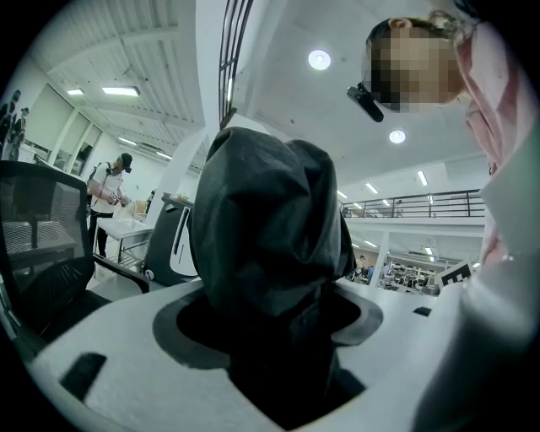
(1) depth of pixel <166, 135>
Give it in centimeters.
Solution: 257 cm
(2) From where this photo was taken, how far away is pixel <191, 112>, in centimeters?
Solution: 145 cm
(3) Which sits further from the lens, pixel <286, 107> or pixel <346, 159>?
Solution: Pixel <346, 159>
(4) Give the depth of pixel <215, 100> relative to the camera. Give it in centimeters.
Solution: 164 cm
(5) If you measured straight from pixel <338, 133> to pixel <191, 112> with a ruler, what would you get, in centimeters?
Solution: 535 cm
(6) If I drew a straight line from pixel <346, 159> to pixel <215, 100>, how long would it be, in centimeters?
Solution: 620 cm
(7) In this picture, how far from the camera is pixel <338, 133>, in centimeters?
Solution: 440 cm
